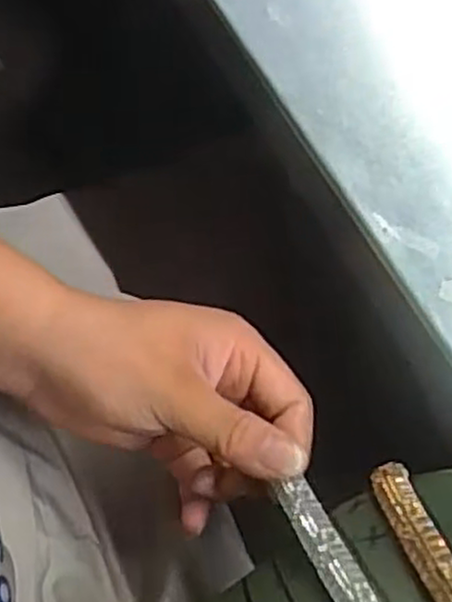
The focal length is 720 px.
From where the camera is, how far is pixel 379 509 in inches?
11.10

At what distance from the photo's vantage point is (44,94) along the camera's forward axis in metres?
1.39

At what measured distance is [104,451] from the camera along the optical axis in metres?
0.41

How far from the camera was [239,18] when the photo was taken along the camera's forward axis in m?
0.32

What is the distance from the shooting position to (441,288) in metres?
0.29

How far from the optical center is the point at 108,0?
1.30 metres

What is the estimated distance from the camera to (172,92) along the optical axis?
140.9cm

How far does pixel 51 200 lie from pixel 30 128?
1054mm

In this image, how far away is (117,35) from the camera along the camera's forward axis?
1.33 m

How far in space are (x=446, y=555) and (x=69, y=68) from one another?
1.29 m

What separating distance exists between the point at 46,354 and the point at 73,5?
118.2cm

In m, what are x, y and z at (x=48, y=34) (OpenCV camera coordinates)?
(-0.340, -0.511, 1.320)

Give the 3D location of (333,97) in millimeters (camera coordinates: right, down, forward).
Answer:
(47, -90, 310)

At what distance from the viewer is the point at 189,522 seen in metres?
0.33

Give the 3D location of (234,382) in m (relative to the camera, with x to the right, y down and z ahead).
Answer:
(0.003, 0.035, 0.331)

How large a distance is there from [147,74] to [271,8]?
112.3 cm

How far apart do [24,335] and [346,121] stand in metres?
0.17
